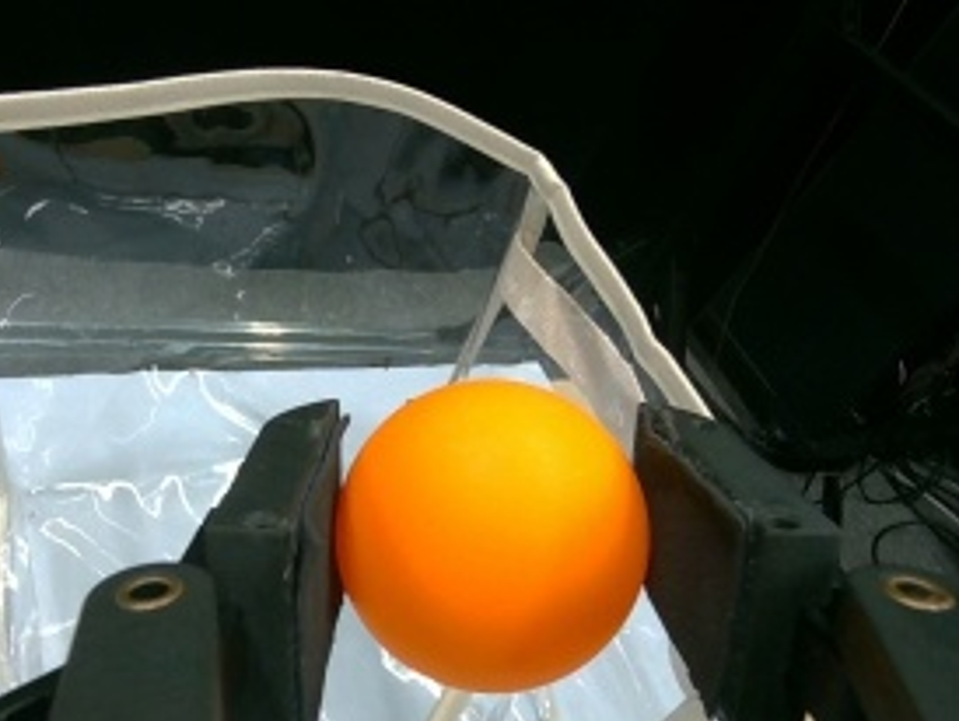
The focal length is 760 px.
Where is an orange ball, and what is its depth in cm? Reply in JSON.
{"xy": [491, 526], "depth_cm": 8.2}
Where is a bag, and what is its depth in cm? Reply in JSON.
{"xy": [113, 267], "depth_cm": 32.7}
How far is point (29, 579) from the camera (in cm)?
34.2
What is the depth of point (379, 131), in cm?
31.0
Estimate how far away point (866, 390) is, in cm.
147.3
